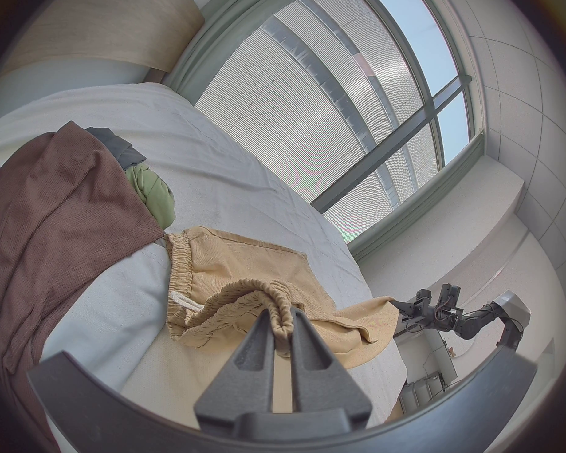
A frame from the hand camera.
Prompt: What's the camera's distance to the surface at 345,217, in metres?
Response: I'd say 1.658 metres.

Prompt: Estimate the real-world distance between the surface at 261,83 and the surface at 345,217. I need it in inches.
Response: Approximately 56.7 inches.

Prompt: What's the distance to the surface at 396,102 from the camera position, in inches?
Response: Around 40.3 inches.

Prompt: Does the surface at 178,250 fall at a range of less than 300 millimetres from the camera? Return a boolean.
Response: true

